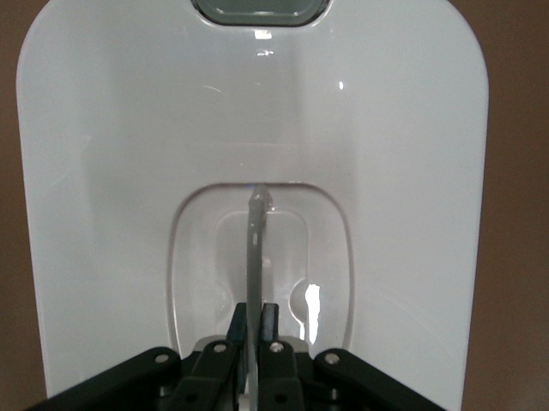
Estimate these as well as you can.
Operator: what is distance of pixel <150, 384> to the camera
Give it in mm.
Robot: Approx. 103mm.
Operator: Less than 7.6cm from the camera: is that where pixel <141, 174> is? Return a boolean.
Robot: False
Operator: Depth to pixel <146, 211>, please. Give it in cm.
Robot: Approx. 16.4cm.
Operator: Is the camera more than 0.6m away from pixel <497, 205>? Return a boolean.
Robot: False
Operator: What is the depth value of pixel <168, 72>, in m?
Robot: Approx. 0.151m.
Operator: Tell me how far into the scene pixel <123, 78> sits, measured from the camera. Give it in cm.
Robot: Approx. 15.0cm.
